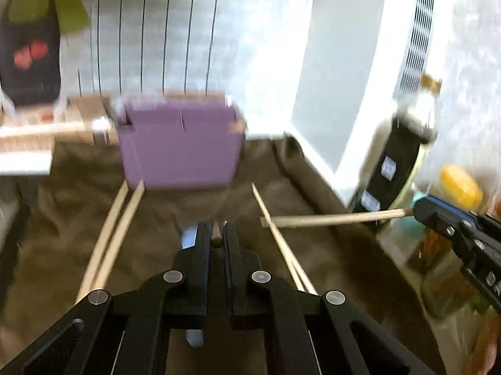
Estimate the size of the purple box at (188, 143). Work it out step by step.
True size ≈ 18.1 cm
Opposite edges: (119, 144), (243, 143)
Size in the image = √((243 - 119)² + (144 - 143)²) = 124 px
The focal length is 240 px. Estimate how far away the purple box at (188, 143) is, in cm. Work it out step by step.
Distance = focal length × true size / size in the image = 240 × 18.1 / 124 = 35.0 cm
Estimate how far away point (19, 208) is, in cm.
28.7
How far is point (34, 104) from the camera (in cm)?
38.3
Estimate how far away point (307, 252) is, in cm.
30.1
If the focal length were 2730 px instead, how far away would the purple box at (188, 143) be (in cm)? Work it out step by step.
Distance = focal length × true size / size in the image = 2730 × 18.1 / 124 = 398.5 cm
